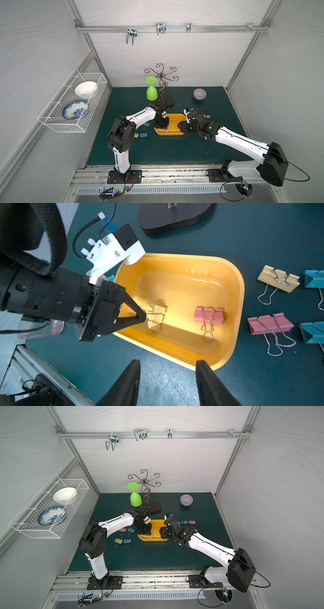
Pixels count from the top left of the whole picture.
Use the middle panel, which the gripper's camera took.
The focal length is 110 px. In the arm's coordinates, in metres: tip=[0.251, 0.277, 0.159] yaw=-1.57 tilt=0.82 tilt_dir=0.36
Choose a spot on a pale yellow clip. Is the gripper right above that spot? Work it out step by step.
Pale yellow clip: pixel (156, 317)
Where the gripper would land: (188, 352)
Error right in the picture ≈ -0.073 m
Error up in the picture ≈ 0.065 m
Picture right, in the arm's axes = (cos(yaw), sin(yaw)) = (cos(-1.57), sin(-1.57)) = (0.001, -1.000)
Picture up, in the arm's axes = (-sin(yaw), cos(yaw)) = (1.000, 0.001)
Move = error right * picture right + error up * picture up = -0.073 * (0.001, -1.000) + 0.065 * (1.000, 0.001) = (0.065, 0.073) m
Goal = tip + move = (0.251, 0.277) + (0.065, 0.073) = (0.316, 0.350) m
Length of the move = sqrt(0.065^2 + 0.073^2) = 0.098 m
Lined up (within 0.02 m)? 0.098 >= 0.02, so no
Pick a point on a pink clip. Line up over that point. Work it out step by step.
Pink clip: pixel (209, 316)
Where the gripper would land: (188, 352)
Error right in the picture ≈ 0.041 m
Error up in the picture ≈ 0.060 m
Picture right, in the arm's axes = (cos(yaw), sin(yaw)) = (cos(-1.57), sin(-1.57)) = (0.001, -1.000)
Picture up, in the arm's axes = (-sin(yaw), cos(yaw)) = (1.000, 0.001)
Move = error right * picture right + error up * picture up = 0.041 * (0.001, -1.000) + 0.060 * (1.000, 0.001) = (0.060, -0.041) m
Goal = tip + move = (0.251, 0.277) + (0.060, -0.041) = (0.311, 0.236) m
Length of the move = sqrt(0.060^2 + (-0.041)^2) = 0.073 m
Lined up already (within 0.02 m)? 0.073 >= 0.02, so no
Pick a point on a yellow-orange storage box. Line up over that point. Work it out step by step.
Yellow-orange storage box: pixel (240, 301)
Where the gripper would land: (188, 352)
Error right in the picture ≈ 0.083 m
Error up in the picture ≈ 0.069 m
Picture right, in the arm's axes = (cos(yaw), sin(yaw)) = (cos(-1.57), sin(-1.57)) = (0.001, -1.000)
Picture up, in the arm's axes = (-sin(yaw), cos(yaw)) = (1.000, 0.001)
Move = error right * picture right + error up * picture up = 0.083 * (0.001, -1.000) + 0.069 * (1.000, 0.001) = (0.069, -0.083) m
Goal = tip + move = (0.251, 0.277) + (0.069, -0.083) = (0.320, 0.194) m
Length of the move = sqrt(0.069^2 + (-0.083)^2) = 0.108 m
Lined up already (within 0.02 m)? 0.108 >= 0.02, so no
